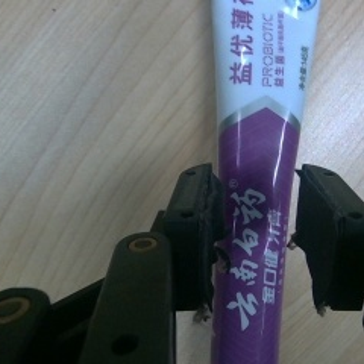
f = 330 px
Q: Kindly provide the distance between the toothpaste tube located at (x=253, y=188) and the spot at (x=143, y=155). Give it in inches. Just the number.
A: 2.0
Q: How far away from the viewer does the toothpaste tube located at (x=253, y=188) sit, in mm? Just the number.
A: 121
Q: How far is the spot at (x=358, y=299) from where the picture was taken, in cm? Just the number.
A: 7.4
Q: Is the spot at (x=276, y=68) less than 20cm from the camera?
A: yes
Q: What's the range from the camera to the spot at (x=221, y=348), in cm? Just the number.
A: 13.2
